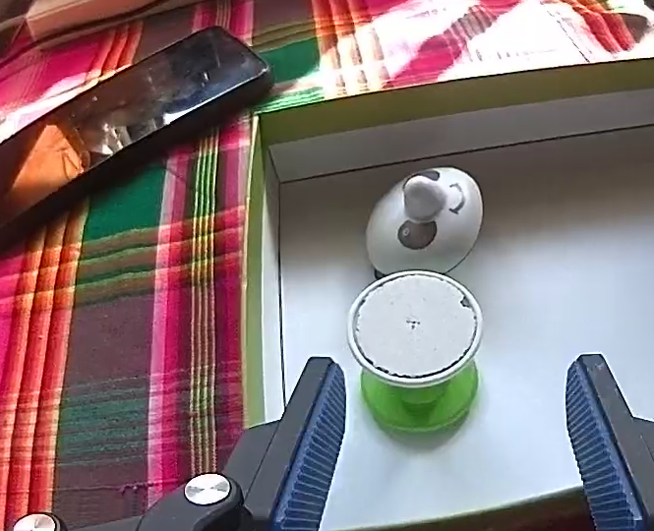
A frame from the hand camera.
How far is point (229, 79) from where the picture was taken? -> About 274 millimeters
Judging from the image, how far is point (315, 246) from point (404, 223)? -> About 39 millimeters
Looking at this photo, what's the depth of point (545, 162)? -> About 217 millimeters
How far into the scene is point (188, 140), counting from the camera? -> About 269 millimeters
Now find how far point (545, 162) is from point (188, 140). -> About 157 millimeters
